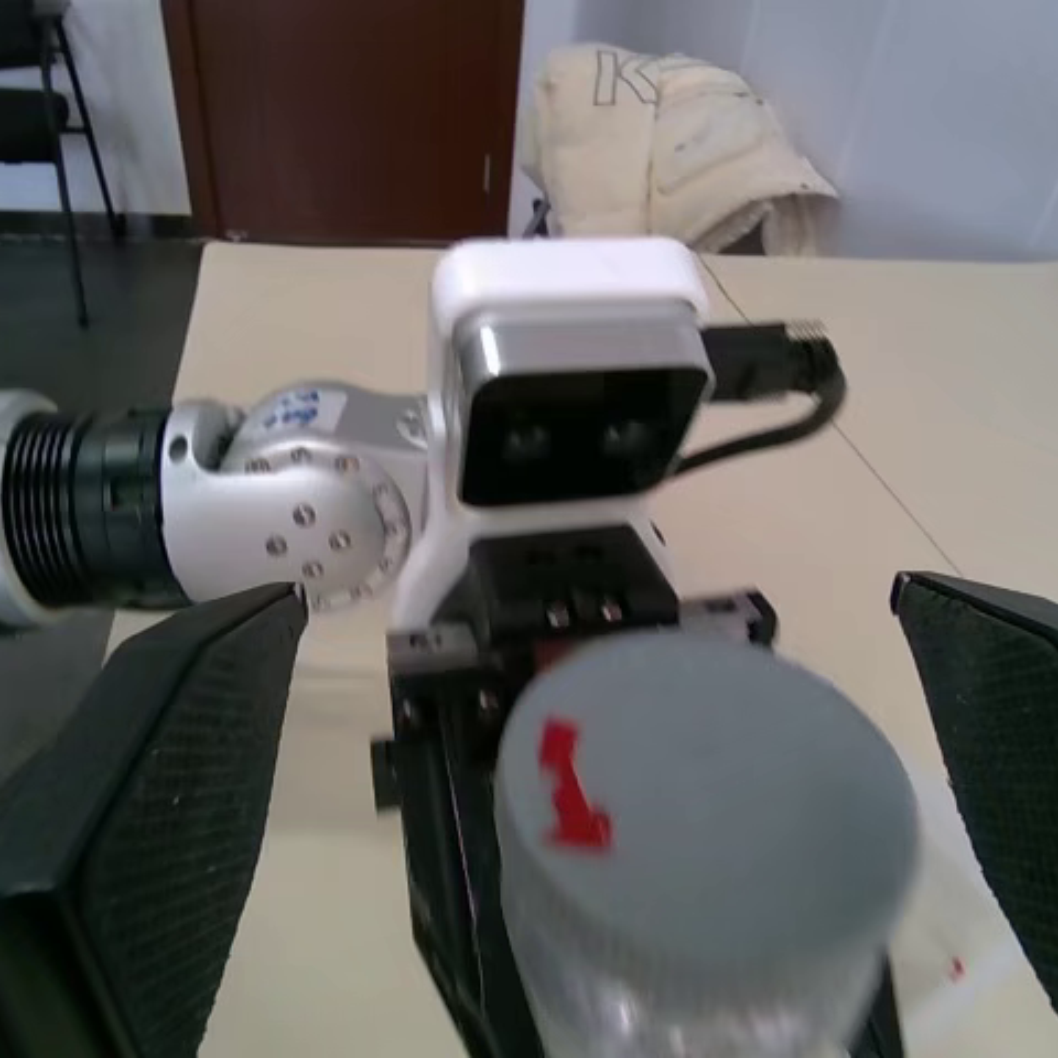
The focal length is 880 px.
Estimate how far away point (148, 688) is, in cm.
7.1
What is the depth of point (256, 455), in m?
0.22
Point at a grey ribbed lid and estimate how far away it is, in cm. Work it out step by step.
Position in the image: (754, 869)
Opposite edges: (497, 817), (915, 817)
Span in pixels = 915 - 497 = 418 px
Physical span ~ 4.3 cm
Depth = focal length * physical span / span in pixels = 880 * 4.3 / 418 = 9.1 cm
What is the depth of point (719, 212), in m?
1.11
